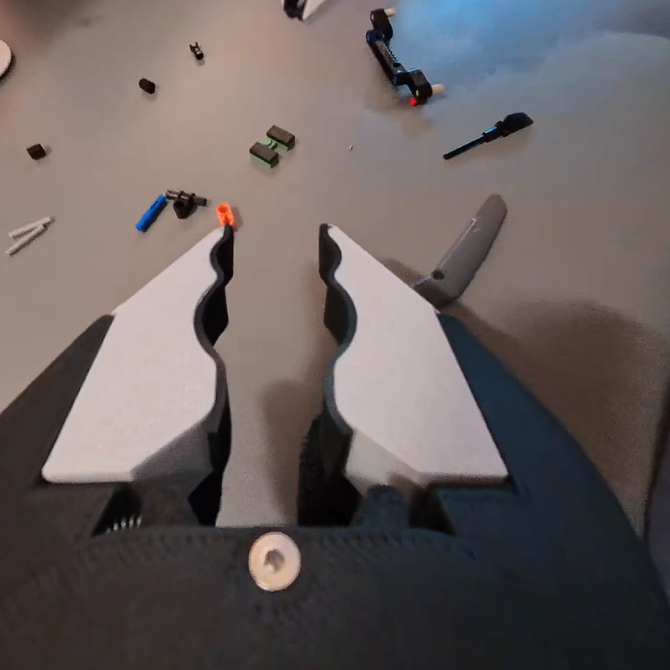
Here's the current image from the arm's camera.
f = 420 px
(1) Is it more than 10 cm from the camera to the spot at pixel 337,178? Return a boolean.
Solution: true
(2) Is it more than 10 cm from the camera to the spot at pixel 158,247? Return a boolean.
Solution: true
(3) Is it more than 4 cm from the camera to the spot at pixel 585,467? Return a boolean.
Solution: true
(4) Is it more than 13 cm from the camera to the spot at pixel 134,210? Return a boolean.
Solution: true
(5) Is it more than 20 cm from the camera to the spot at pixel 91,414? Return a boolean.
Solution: false
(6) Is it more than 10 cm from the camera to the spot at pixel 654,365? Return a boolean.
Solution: true
